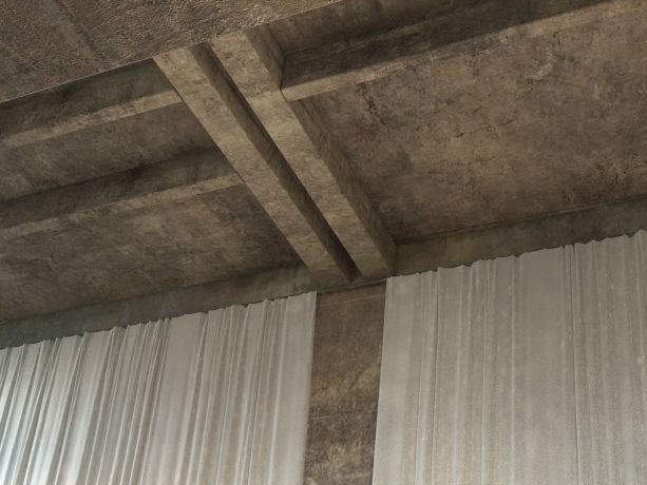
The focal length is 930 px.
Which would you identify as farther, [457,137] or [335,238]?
[335,238]

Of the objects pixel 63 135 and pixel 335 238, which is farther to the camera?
pixel 335 238

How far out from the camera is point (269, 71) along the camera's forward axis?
418 inches

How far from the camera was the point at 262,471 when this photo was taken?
12.0 meters

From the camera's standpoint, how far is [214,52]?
34.2ft

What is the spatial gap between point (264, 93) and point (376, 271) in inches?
135

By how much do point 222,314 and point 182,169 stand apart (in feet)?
8.42

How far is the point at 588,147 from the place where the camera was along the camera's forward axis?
11.7m

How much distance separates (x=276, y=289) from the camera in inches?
556

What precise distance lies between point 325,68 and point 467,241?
12.0 feet

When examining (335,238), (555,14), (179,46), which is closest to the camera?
(179,46)

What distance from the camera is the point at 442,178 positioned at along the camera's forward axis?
12422 mm

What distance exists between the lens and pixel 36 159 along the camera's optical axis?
12.9m

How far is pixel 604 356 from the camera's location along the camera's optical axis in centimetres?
1093

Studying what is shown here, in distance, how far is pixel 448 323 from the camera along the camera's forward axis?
40.1 ft

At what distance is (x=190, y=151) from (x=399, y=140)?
2707mm

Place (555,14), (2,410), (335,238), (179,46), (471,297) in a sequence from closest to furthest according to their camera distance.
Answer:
1. (179,46)
2. (555,14)
3. (471,297)
4. (335,238)
5. (2,410)

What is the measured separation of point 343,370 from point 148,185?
11.6 feet

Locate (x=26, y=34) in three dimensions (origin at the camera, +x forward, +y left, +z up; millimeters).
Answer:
(3812, 1119, 769)

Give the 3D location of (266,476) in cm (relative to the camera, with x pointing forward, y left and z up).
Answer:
(1203, 77, -307)

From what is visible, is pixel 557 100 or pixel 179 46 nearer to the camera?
pixel 179 46

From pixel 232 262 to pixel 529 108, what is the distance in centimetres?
519

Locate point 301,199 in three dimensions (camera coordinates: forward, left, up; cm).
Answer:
(1249, 28, 54)
